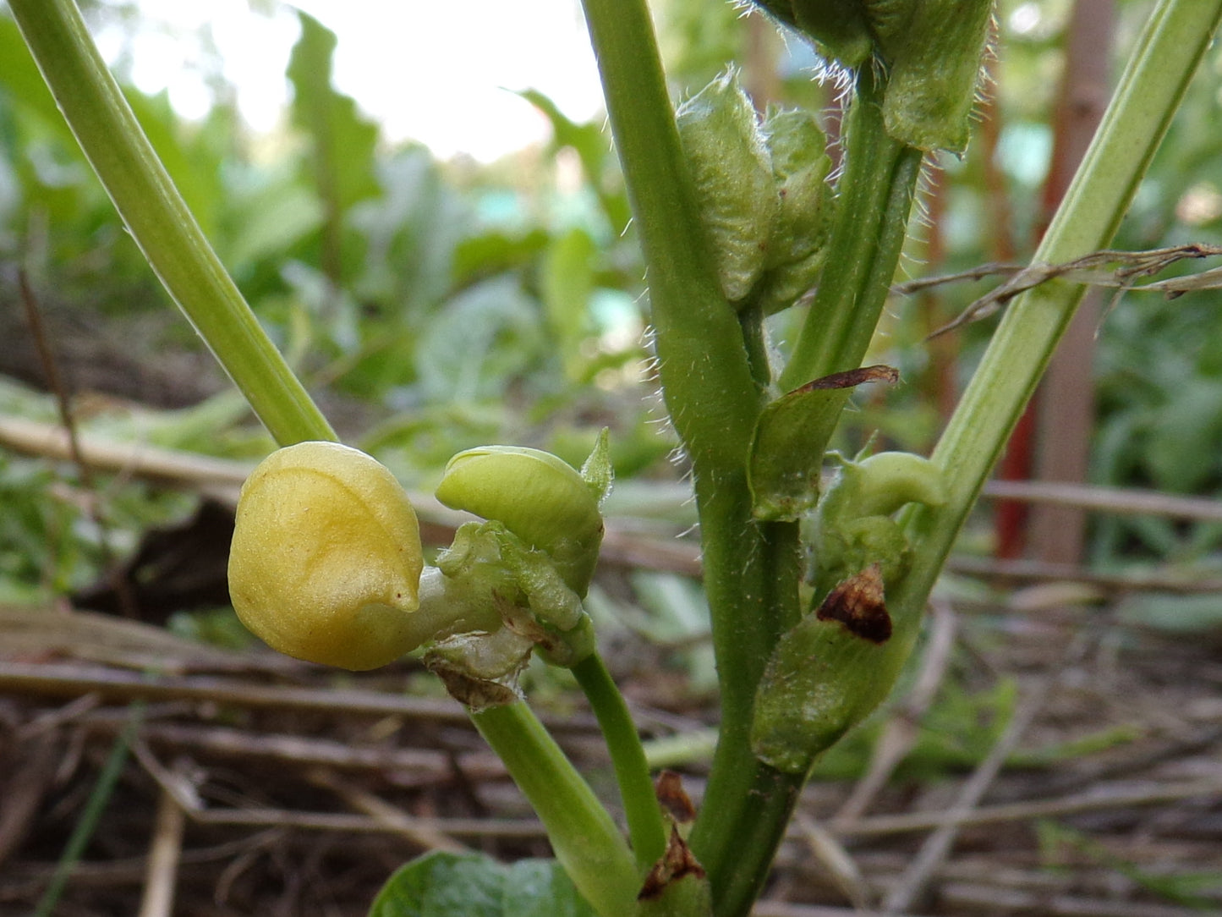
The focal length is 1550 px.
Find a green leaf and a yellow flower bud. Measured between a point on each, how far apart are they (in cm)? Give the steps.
Green leaf: at (330, 128), depth ≈ 34.3 cm
Yellow flower bud: at (326, 557), depth ≈ 7.6 cm
Difference in the image plane ≈ 9.1 cm
Depth difference = 34.3 - 7.6 = 26.7 cm
Straight-line distance = √(difference in the image plane² + depth difference²) = √(9.1² + 26.7²) = 28.2 cm
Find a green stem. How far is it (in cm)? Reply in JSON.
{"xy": [859, 242], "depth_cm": 8.4}
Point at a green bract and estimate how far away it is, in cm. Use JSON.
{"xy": [757, 194], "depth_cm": 8.2}
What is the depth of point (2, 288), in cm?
29.5
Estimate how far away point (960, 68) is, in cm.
8.2
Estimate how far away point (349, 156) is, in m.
0.352
